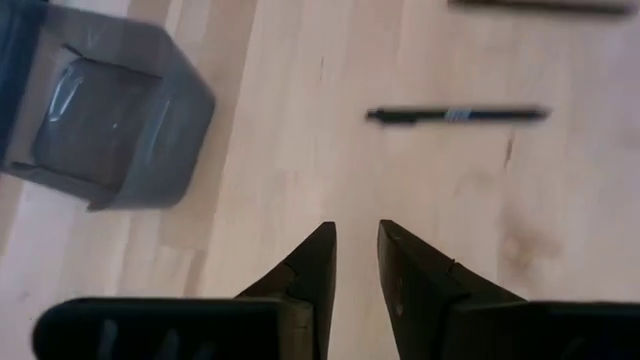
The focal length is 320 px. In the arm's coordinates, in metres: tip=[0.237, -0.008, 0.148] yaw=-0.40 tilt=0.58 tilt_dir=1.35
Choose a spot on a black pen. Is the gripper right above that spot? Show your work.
Black pen: pixel (390, 115)
Going straight down, the gripper lands at: (359, 250)
Error right in the image: about 0.030 m
Error up in the image: about 0.114 m
Image right, in the arm's axes = (cos(yaw), sin(yaw)) = (cos(-0.40), sin(-0.40)) = (0.921, -0.389)
Image up, in the arm's axes = (-sin(yaw), cos(yaw)) = (0.389, 0.921)
Move = error right * image right + error up * image up = 0.030 * (0.921, -0.389) + 0.114 * (0.389, 0.921) = (0.072, 0.093) m
Goal = tip + move = (0.237, -0.008) + (0.072, 0.093) = (0.309, 0.085) m
Distance to move = sqrt(0.072^2 + 0.093^2) = 0.118 m
Lined up (within 0.02 m)? 0.118 >= 0.02, so no
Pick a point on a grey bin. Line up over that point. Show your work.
Grey bin: pixel (107, 103)
Going straight down, the gripper lands at: (359, 250)
Error right in the image: about -0.249 m
Error up in the image: about 0.144 m
Image right, in the arm's axes = (cos(yaw), sin(yaw)) = (cos(-0.40), sin(-0.40)) = (0.921, -0.389)
Image up, in the arm's axes = (-sin(yaw), cos(yaw)) = (0.389, 0.921)
Move = error right * image right + error up * image up = -0.249 * (0.921, -0.389) + 0.144 * (0.389, 0.921) = (-0.173, 0.229) m
Goal = tip + move = (0.237, -0.008) + (-0.173, 0.229) = (0.064, 0.221) m
Distance to move = sqrt((-0.173)^2 + 0.229^2) = 0.287 m
Already lined up (within 0.02 m)? 0.287 >= 0.02, so no
